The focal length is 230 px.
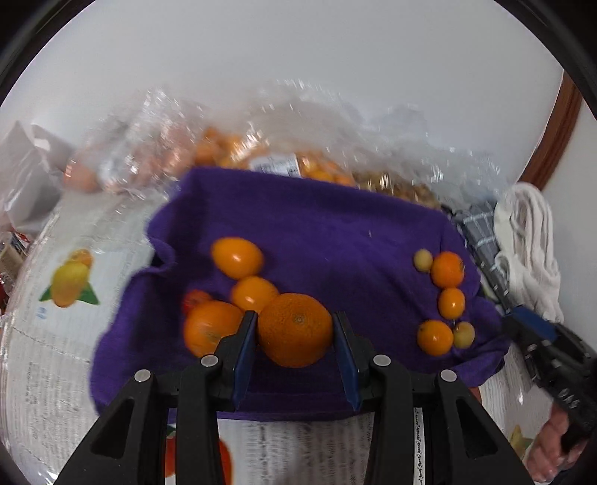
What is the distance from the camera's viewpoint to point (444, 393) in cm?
5.3

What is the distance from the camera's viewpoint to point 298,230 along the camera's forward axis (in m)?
0.227

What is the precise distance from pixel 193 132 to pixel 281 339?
24.7 cm

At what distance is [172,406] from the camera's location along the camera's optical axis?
0.061 metres

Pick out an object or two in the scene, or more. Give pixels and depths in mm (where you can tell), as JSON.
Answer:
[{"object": "purple cloth", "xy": [317, 224], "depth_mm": 239}, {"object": "small red fruit", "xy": [194, 299]}, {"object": "large orange", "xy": [295, 330], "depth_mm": 101}]

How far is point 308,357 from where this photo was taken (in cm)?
10.3

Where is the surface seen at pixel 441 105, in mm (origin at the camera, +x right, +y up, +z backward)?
(246, 258, -263)

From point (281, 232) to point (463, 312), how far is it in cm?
22.1

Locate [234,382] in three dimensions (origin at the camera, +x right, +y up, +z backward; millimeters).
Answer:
(-20, -42, -67)

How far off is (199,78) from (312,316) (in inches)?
12.63

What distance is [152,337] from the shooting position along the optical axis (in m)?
0.117

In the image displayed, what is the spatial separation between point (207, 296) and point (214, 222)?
88mm

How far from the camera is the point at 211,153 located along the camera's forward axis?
0.233 metres

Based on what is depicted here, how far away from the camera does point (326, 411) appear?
10.8 centimetres

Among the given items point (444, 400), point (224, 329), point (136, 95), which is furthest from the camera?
point (136, 95)

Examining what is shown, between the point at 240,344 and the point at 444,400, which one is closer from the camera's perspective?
the point at 444,400

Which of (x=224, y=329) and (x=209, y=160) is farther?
(x=209, y=160)

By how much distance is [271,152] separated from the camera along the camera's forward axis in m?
0.253
